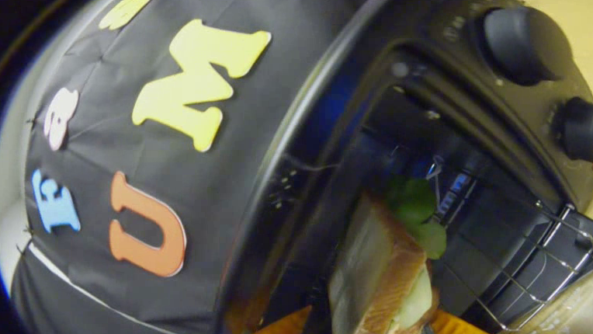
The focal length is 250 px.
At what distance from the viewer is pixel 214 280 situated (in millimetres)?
635

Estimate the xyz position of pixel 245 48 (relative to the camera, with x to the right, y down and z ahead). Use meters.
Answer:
(-0.143, -0.335, 0.555)

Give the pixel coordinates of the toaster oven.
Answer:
[449, 43]

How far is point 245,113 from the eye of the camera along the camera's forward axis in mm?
572

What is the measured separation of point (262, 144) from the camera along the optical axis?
1.876 ft

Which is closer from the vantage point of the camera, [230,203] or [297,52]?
[297,52]

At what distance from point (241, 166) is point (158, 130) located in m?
0.280

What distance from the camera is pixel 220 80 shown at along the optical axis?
1.883 feet

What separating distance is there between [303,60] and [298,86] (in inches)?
2.96

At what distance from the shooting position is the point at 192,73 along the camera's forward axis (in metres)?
0.583

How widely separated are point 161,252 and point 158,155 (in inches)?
12.32

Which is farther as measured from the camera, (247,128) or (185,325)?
(185,325)

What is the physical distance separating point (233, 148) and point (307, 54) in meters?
0.293

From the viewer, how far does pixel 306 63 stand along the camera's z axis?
0.534 meters

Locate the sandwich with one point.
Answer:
(378, 287)

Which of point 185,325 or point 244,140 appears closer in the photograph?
point 244,140

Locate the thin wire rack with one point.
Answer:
(542, 268)

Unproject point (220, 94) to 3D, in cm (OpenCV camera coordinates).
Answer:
(-18.9, -20.4, 57.7)

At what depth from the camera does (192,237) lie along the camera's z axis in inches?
24.69

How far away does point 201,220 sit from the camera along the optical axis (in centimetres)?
61.7
